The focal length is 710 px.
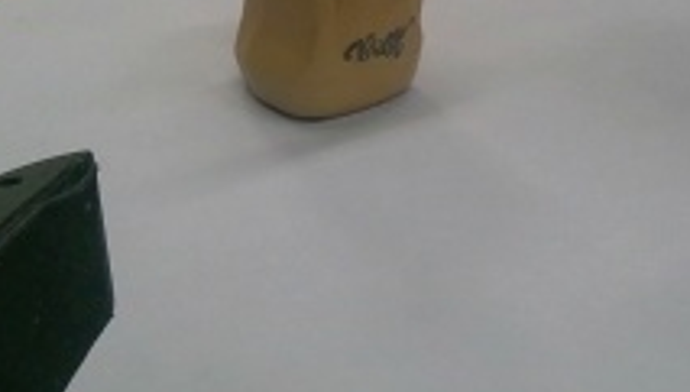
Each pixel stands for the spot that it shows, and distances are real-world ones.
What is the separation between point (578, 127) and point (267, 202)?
5.90 inches

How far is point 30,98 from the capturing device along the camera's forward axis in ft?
1.015

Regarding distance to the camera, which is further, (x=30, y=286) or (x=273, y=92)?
(x=273, y=92)

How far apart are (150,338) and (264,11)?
147mm

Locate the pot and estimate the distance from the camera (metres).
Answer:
(332, 8), 0.276 metres

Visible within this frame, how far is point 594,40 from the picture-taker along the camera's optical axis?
0.399 metres

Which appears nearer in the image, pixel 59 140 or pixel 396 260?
pixel 396 260

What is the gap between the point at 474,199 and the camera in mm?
267

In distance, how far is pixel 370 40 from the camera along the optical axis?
290 mm

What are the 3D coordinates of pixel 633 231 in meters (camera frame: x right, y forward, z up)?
(0.107, 0.257, -0.013)

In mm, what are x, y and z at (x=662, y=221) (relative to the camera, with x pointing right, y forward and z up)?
(121, 262, -10)

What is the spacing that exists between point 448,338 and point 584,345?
0.042 m

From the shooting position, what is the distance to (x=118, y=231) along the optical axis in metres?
0.242

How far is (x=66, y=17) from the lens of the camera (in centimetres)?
37.9

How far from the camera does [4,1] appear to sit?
39.3 cm

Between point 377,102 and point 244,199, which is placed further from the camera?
point 377,102

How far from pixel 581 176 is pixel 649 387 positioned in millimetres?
105

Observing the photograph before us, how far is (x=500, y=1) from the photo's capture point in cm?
43.7
